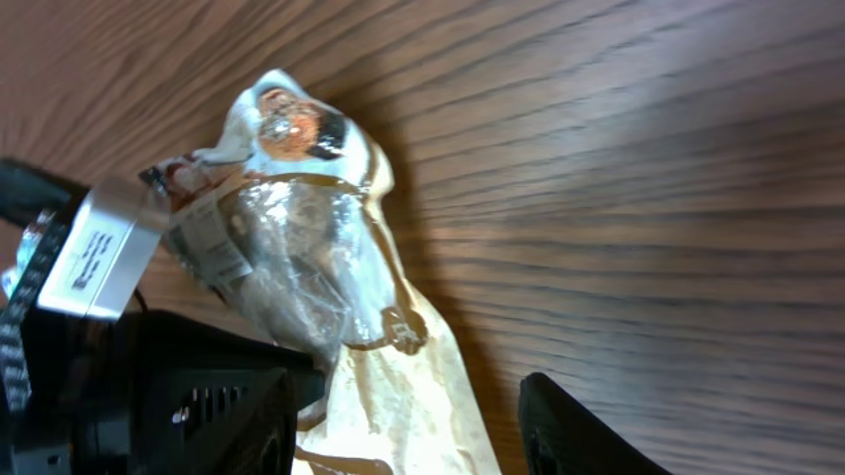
Q1. Forward gap along the gripper's pointing direction between gripper tips and the packet at pixel (280, 236), in inches? Answer in JSON.
A1. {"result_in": 3.4}

Q2. How far to the left or right of where the gripper is pointing is the packet at pixel (280, 236), in inches? Answer in JSON. Use signs: + is right.
A2. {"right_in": -2.2}

